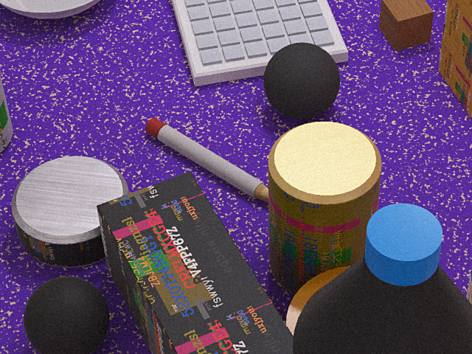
the cube at x=405, y=22 depth (from camera) = 99.8 cm
farther from viewpoint pixel x=324, y=46 vs pixel x=323, y=216 = Pixel x=324, y=46
camera range to the can at x=65, y=209 = 86.1 cm
lens-to-ball at x=302, y=80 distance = 92.2 cm
pixel x=366, y=316 camera range = 49.6 cm
